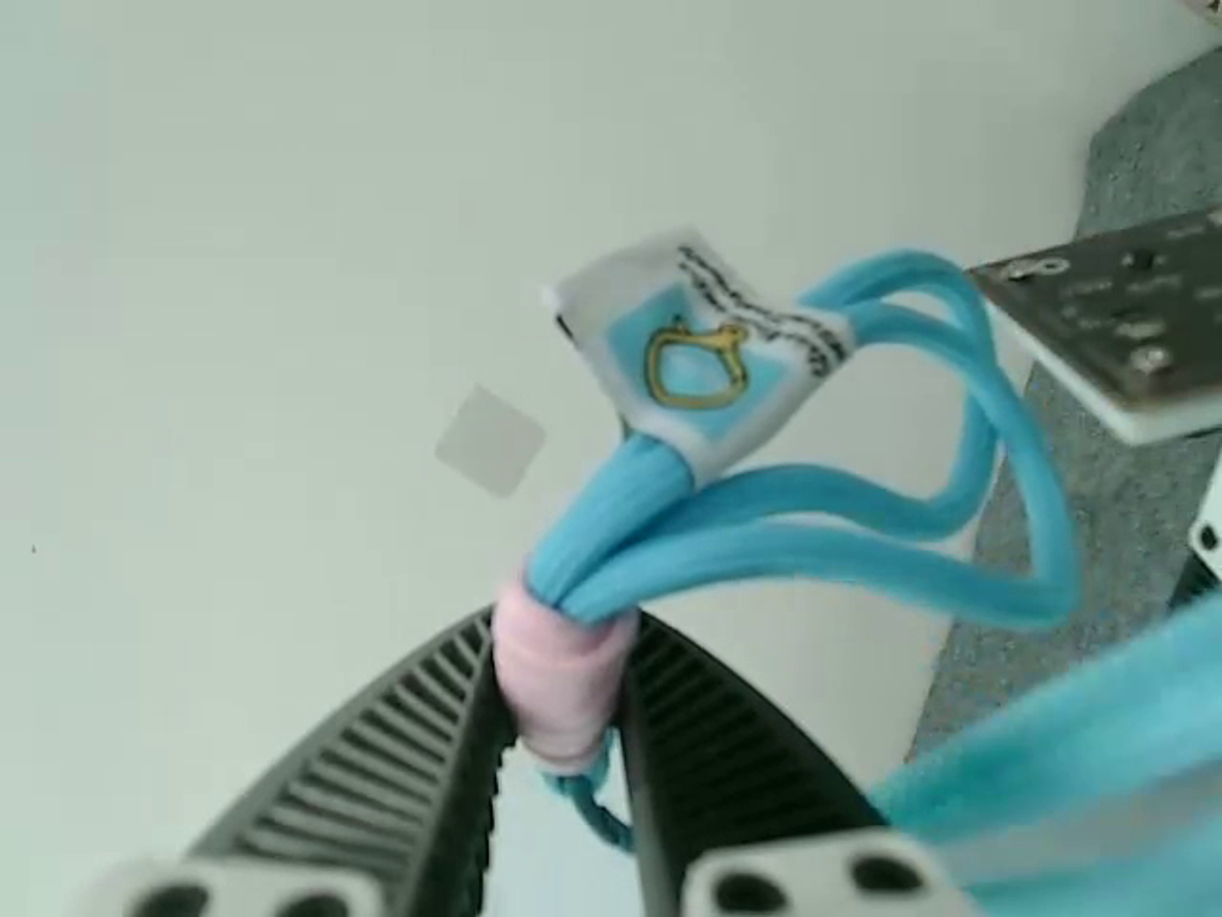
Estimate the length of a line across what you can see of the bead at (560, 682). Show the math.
Physical span ≈ 1.7 cm
Edge pixels: (496, 664), (617, 698)
Span in pixels = sqrt((617 - 496)^2 + (698 - 664)^2) = 126 px
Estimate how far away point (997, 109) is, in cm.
68.0
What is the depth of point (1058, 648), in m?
0.512
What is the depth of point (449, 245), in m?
0.584
